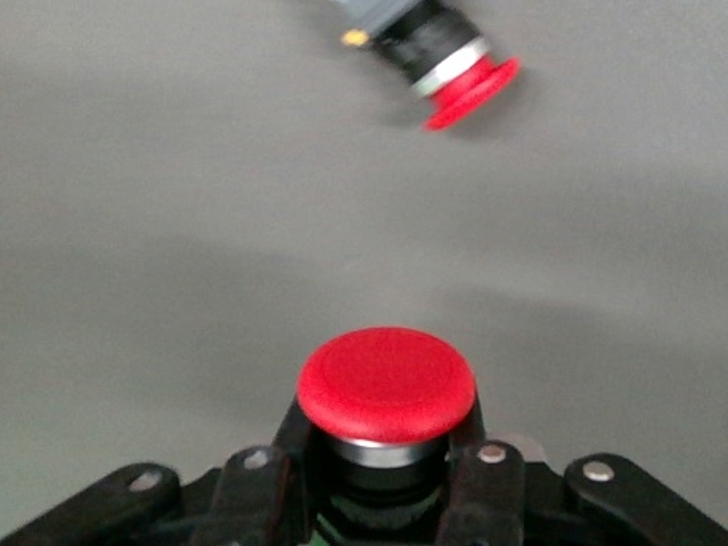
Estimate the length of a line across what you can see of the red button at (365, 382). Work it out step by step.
True size ≈ 3.9 cm
Edges: (299, 375), (475, 394)
Apparent size = √((475 - 299)² + (394 - 375)²) = 177 px
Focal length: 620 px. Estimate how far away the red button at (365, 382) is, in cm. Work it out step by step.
Distance from the camera = focal length × true size / apparent size = 620 × 3.9 / 177 = 13.7 cm
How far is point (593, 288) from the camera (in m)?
0.251
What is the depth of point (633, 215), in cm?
24.1
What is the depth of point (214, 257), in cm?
25.2
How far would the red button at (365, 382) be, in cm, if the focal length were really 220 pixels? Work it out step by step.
Distance from the camera = focal length × true size / apparent size = 220 × 3.9 / 177 = 4.8 cm
